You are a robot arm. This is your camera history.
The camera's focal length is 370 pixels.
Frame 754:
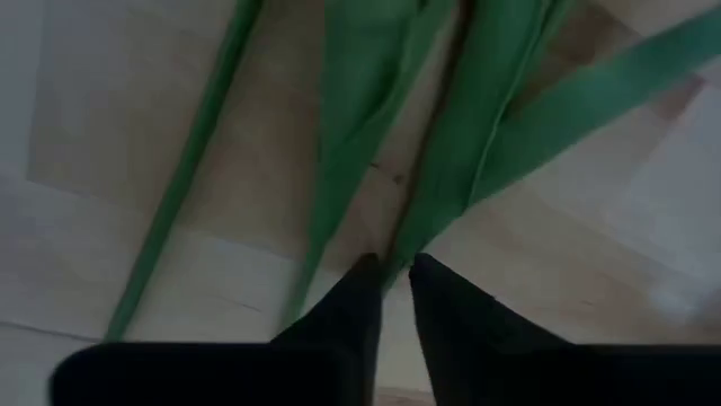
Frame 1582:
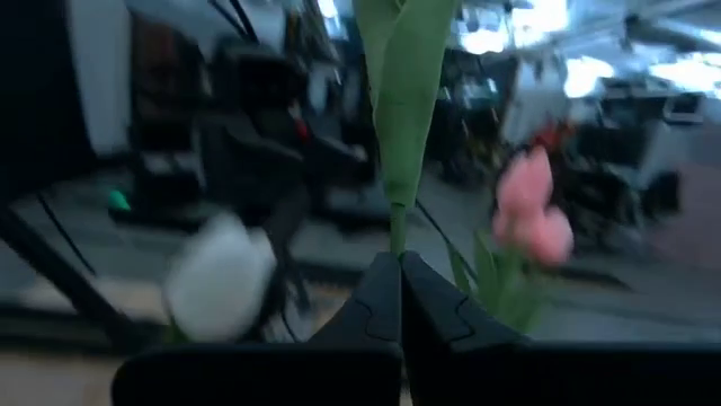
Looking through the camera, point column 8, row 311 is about 48.3cm away.
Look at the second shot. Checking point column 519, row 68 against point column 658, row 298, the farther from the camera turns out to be point column 519, row 68.
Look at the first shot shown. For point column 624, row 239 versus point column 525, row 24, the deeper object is point column 624, row 239.
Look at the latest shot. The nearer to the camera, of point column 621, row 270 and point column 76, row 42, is point column 76, row 42.
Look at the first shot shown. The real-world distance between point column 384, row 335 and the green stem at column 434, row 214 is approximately 4.5cm.
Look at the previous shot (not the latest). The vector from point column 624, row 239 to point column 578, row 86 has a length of 5.2cm.
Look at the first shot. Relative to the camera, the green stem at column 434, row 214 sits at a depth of 10.0cm.
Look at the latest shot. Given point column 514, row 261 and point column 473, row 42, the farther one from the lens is point column 473, row 42.
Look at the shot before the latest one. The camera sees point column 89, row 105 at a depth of 7.9cm.
